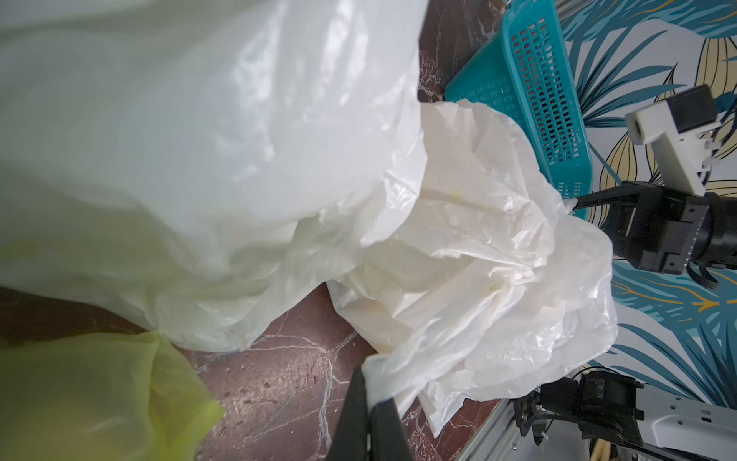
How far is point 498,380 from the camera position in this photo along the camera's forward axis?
0.14 meters

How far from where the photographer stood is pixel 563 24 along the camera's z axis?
659 millimetres

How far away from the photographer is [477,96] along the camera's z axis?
333 millimetres

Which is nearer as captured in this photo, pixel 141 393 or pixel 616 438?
pixel 141 393

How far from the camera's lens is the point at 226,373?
0.18 m

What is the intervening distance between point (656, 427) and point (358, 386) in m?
0.54

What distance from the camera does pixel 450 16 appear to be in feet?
1.34

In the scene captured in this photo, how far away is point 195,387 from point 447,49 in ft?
1.55

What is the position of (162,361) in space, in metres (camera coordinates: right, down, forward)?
(-0.103, 0.062, 0.128)

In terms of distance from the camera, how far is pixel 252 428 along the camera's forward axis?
188 mm

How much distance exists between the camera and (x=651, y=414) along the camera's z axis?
0.37m

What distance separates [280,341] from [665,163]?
1.259ft

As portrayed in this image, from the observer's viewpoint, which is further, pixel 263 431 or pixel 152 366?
pixel 263 431

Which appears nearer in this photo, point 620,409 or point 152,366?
point 152,366

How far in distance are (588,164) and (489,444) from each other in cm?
51.1

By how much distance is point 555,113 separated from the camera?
0.49m

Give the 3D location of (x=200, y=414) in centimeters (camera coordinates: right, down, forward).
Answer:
(-7.8, 8.1, 12.1)

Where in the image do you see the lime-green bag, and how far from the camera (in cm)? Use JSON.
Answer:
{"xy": [91, 398], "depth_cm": 9.8}
